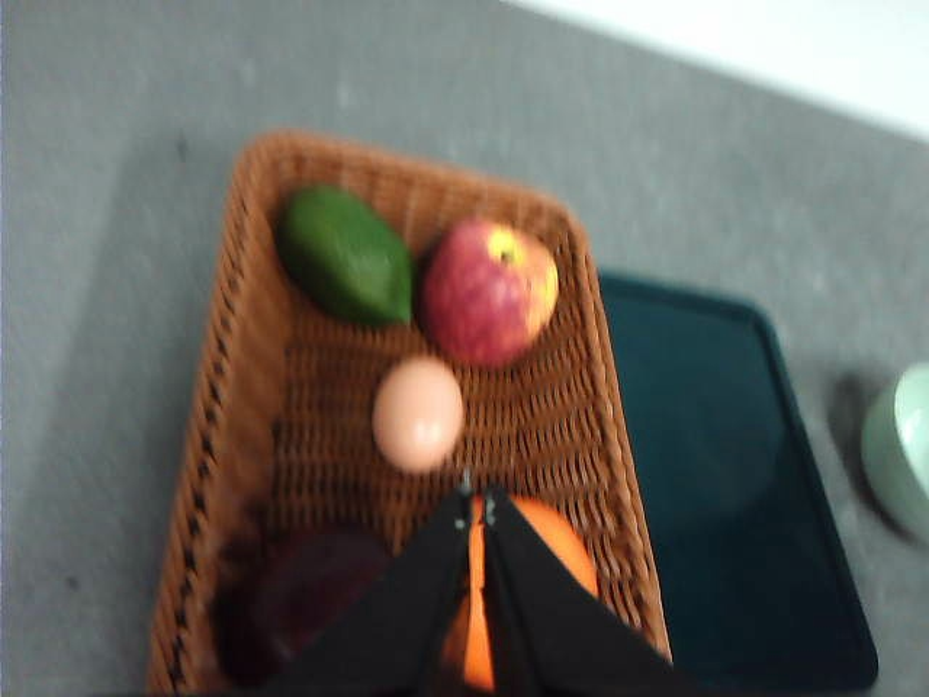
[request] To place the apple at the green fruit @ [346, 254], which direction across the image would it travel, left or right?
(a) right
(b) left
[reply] (b) left
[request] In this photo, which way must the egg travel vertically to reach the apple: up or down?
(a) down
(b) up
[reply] (b) up
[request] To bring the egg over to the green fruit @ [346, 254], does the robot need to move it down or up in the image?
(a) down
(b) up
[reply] (b) up
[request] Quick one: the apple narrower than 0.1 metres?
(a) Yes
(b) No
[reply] (a) Yes
